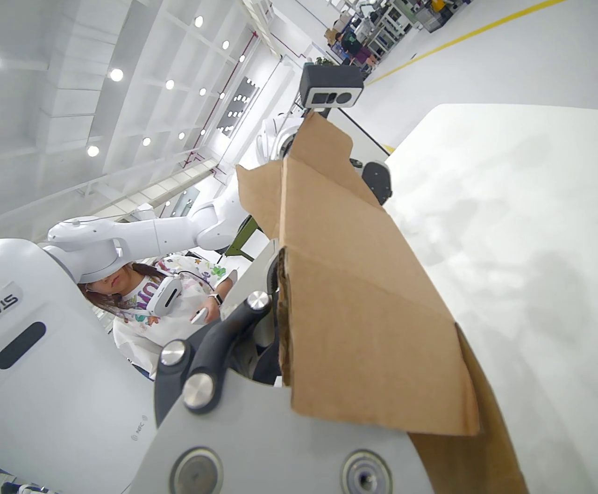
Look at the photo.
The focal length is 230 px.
- How far is the spot at pixel (174, 168) from where the picture was taken? (in m)
- 5.93 metres
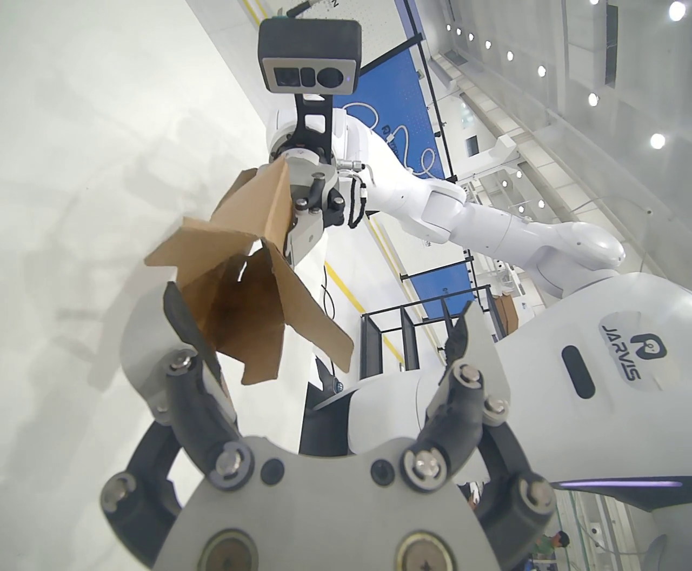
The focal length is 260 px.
- How far is the spot at pixel (237, 479) from where the picture was taken? (in m)
- 0.05 metres
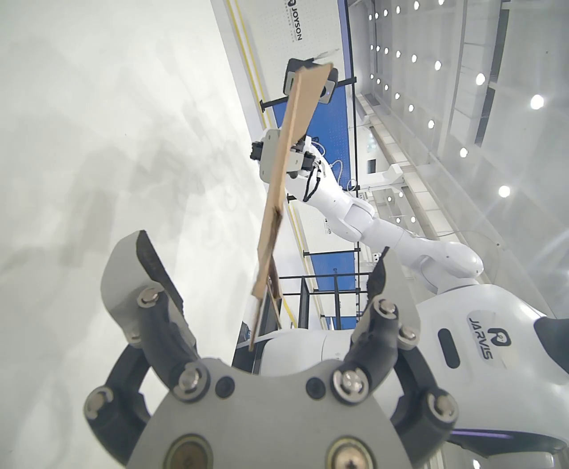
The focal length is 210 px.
- How far is the spot at pixel (195, 93) from where the picture was taken? (in m)
- 0.36 metres
